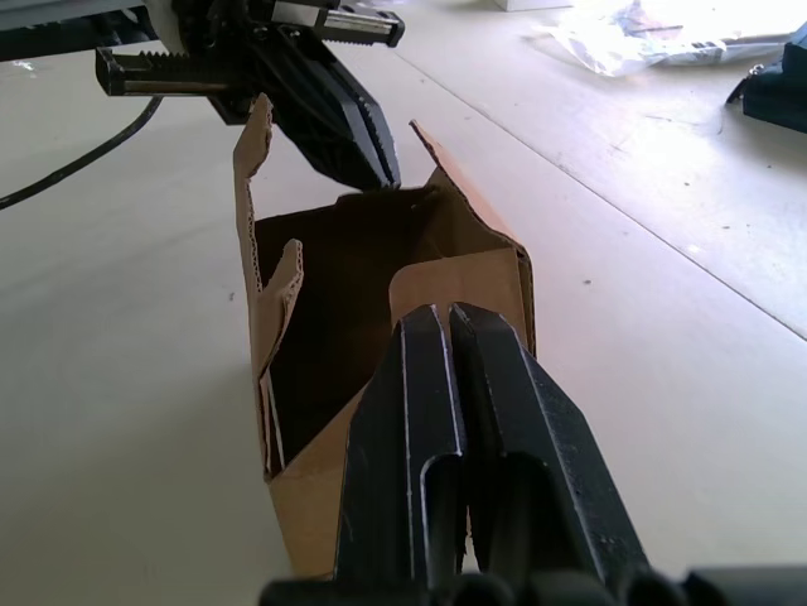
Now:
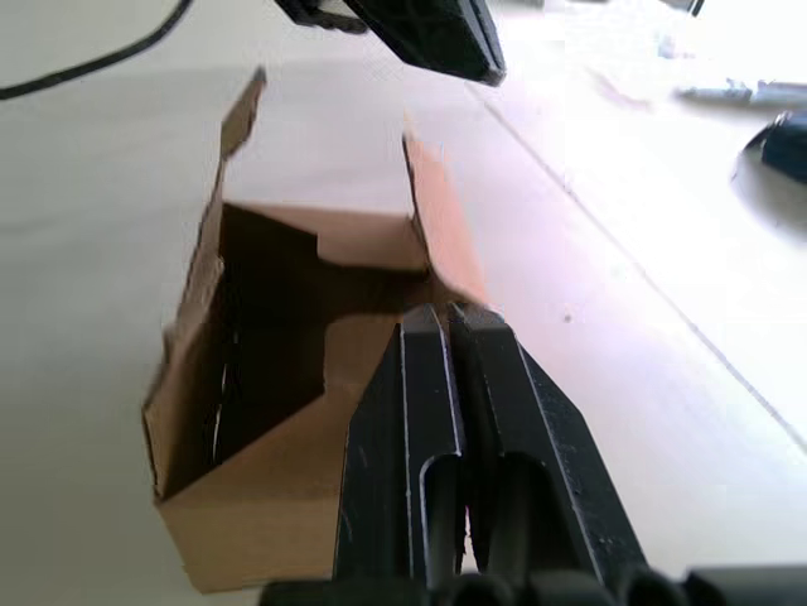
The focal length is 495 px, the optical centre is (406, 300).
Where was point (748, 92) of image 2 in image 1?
[718, 51]
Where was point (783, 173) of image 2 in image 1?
[766, 120]
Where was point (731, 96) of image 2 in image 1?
[703, 57]
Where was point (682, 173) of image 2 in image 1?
[669, 135]
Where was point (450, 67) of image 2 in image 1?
moved
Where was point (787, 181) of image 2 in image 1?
[771, 126]
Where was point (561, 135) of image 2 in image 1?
[547, 120]
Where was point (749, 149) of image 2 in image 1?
[730, 104]
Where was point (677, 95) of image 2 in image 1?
[650, 66]
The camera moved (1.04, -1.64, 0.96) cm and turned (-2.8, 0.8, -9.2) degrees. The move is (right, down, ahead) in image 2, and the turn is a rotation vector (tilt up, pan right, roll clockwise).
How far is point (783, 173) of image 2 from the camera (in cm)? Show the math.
In image 1: (766, 120)
Lens distortion: small
With the camera's turn undone = (766, 120) rotated by (2.8, -0.8, 9.2) degrees = (787, 154)
Shift in y = 154 - 173 = -19 px
Pixels from centre = 154 - 300 = -146 px
Depth = (focal length * move down - pixels from centre * move ahead) / shift = (495 * (-1.64) - (-146) * 0.96) / (-19) = (-811.8 - (-140.16)) / (-19) = -671.64 / (-19) = 35.3 cm
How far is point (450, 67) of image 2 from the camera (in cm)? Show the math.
In image 1: it moved, so can't triangulate
Depth by eye ~ 15.1 cm
